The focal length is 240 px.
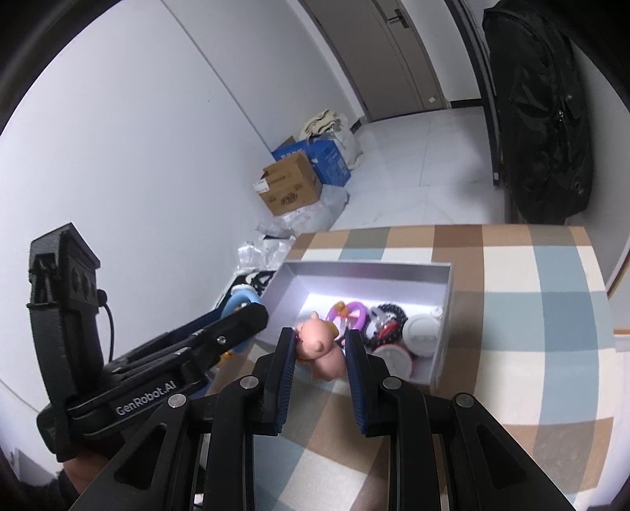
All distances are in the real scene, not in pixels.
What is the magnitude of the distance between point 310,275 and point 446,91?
2350 millimetres

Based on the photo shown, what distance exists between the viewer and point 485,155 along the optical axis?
980 millimetres

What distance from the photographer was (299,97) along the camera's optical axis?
4.610 feet

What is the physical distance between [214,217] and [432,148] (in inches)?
51.59

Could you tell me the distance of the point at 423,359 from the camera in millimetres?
183

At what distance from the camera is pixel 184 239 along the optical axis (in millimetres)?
894

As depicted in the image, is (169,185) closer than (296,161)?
Yes

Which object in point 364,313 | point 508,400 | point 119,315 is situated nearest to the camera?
point 508,400

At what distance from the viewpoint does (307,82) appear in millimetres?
1461

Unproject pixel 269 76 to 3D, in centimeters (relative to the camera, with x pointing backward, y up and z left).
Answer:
(-115.8, 127.1, 33.7)

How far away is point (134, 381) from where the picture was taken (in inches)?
2.78

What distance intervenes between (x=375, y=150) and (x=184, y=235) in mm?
1368

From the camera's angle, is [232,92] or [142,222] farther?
[232,92]

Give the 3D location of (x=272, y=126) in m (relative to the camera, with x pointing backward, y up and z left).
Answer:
(-1.240, 0.875, 0.293)

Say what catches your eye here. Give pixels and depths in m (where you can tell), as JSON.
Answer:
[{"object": "open white box", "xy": [443, 346]}, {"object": "pink pig-shaped trinket", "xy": [320, 346], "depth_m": 0.111}, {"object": "purple ring", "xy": [354, 307]}, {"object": "black beaded bracelet", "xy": [388, 309]}]

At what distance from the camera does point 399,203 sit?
104.9cm

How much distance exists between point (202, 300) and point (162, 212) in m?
0.424

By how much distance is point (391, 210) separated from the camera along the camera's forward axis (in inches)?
40.91
